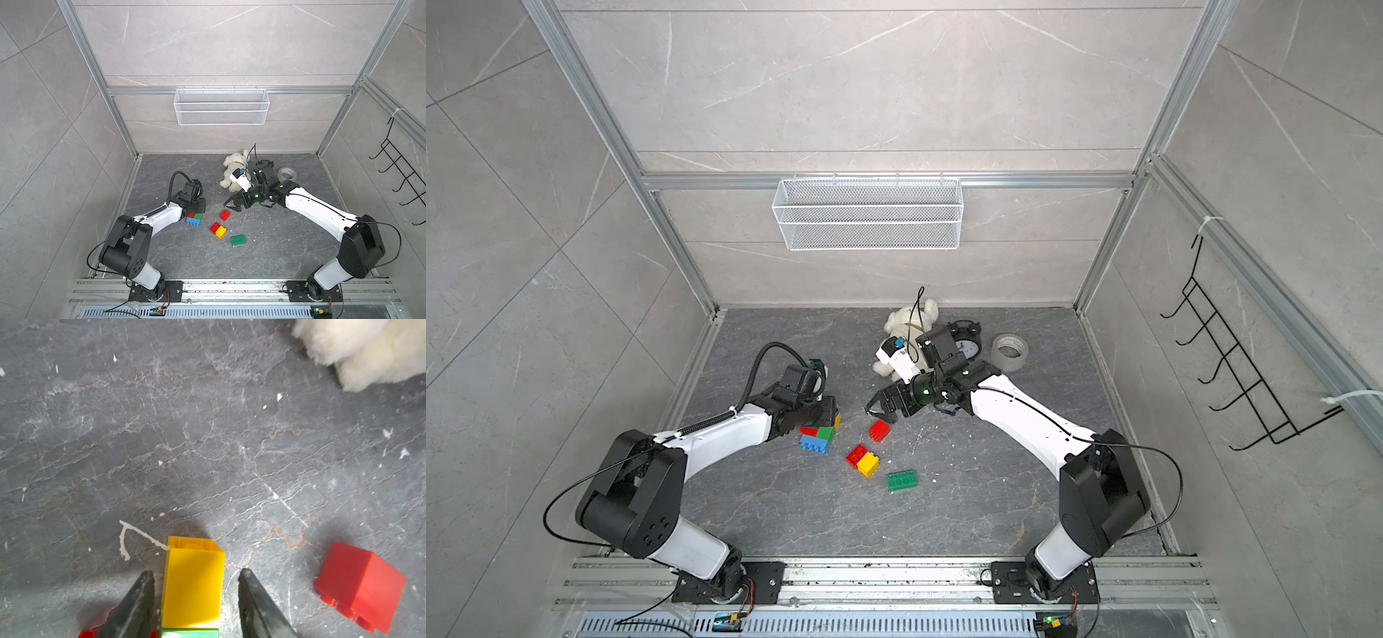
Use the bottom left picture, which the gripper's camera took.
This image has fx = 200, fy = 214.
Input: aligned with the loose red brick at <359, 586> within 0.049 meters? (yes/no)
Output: no
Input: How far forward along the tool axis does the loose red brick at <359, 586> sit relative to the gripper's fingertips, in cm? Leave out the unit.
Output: 2.1
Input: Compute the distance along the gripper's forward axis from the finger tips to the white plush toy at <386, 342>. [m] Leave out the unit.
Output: 0.112
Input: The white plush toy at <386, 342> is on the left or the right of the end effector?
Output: right
